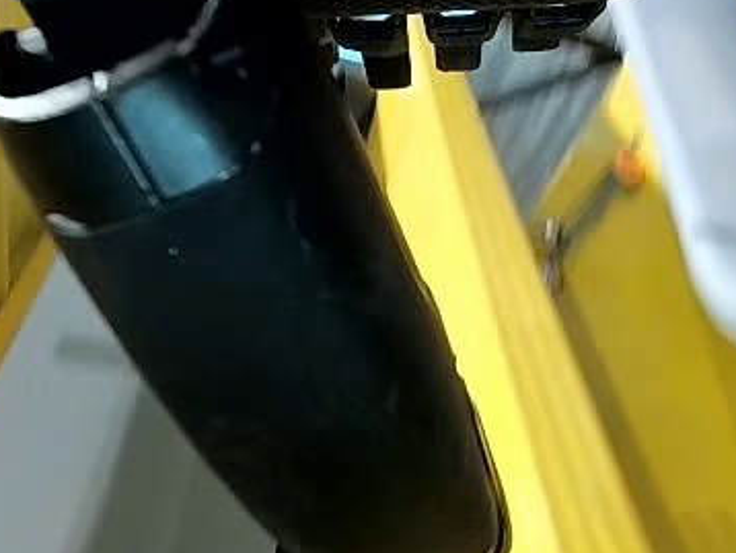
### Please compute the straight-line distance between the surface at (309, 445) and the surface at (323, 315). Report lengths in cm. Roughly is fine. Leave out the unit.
2

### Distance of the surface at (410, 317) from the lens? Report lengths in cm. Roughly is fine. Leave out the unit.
7

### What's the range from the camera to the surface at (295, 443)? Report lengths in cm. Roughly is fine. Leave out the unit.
7

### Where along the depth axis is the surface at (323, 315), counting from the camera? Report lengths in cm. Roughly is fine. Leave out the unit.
6

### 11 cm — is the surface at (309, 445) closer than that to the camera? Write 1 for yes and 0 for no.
1

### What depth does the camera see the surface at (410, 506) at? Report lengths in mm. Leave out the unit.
82

